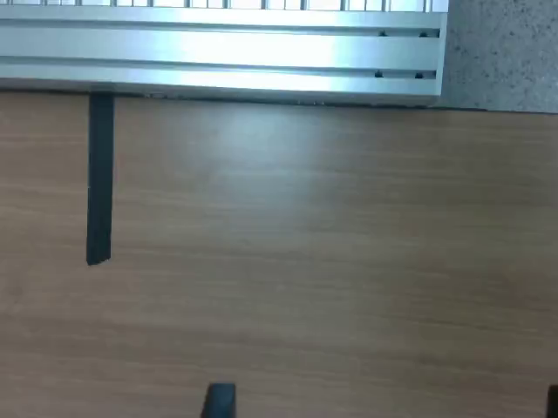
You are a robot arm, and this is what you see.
Question: From the camera, how far is pixel column 201, row 157?
Answer: Approx. 19.0 inches

Question: If you measured straight from pixel column 292, row 145 to pixel column 131, row 54 with a ruler, what would you get?
Answer: Approx. 6.0 inches

Question: Can you tell how far pixel column 292, row 145 is from the camera?
Answer: Approx. 18.6 inches

Question: what depth is pixel column 520, row 44 at
Answer: Approx. 17.9 inches

